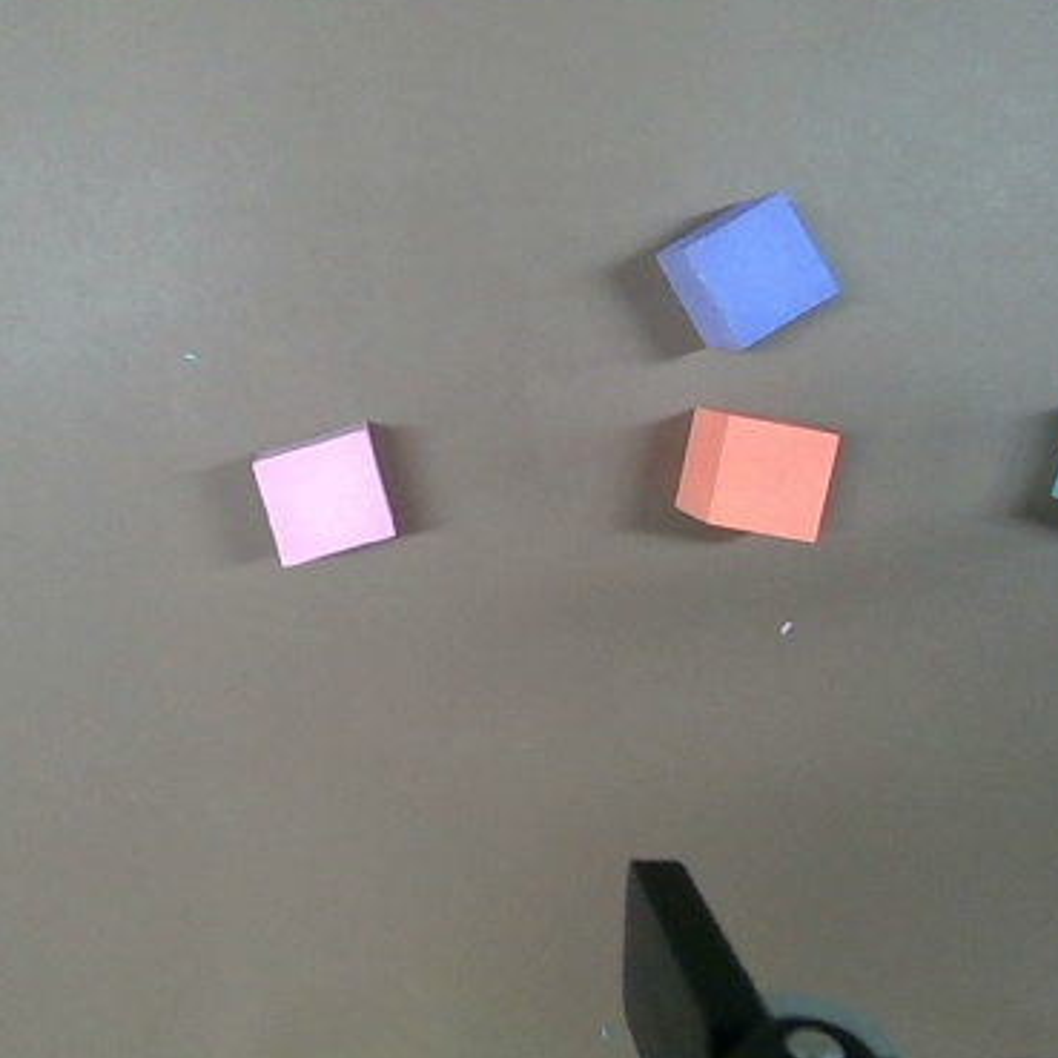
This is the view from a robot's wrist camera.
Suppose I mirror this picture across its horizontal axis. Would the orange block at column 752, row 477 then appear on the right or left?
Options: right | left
right

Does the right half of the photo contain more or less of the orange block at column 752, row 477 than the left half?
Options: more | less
more

